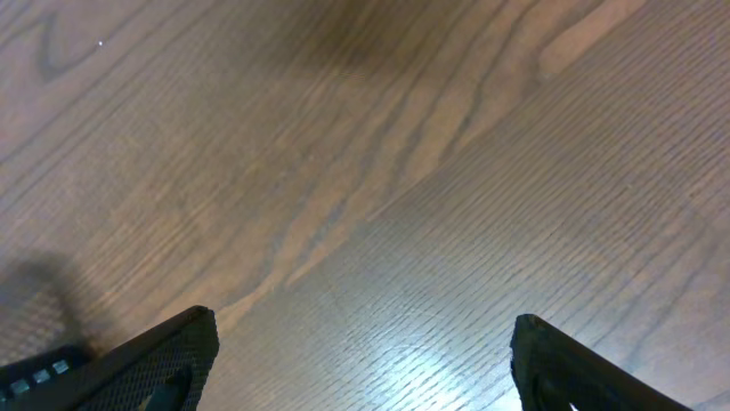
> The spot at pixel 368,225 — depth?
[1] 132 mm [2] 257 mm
[2]
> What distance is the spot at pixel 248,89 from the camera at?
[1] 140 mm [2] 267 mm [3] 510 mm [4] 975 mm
[2]
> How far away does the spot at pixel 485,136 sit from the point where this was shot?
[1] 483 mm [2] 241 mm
[2]
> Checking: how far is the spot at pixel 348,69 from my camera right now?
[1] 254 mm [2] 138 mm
[1]
